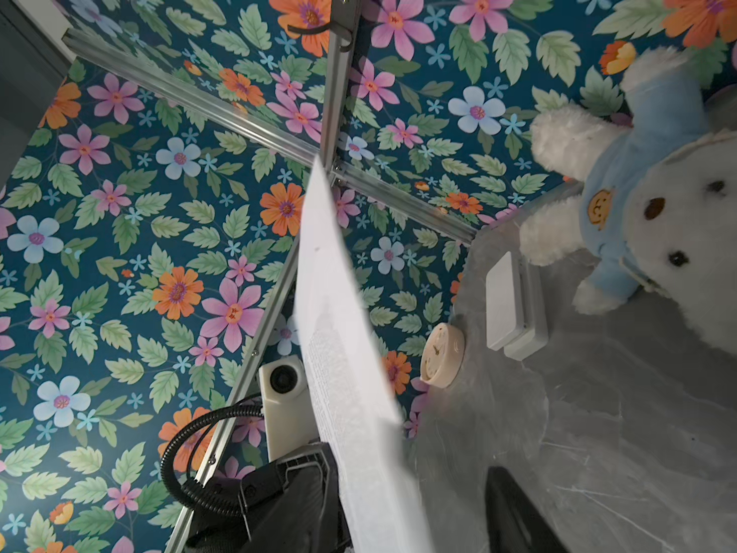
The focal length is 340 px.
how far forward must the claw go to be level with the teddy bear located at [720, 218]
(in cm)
I'd say 14.7cm.
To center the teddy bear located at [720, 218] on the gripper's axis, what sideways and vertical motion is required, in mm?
Move the gripper 203mm right and 33mm up.
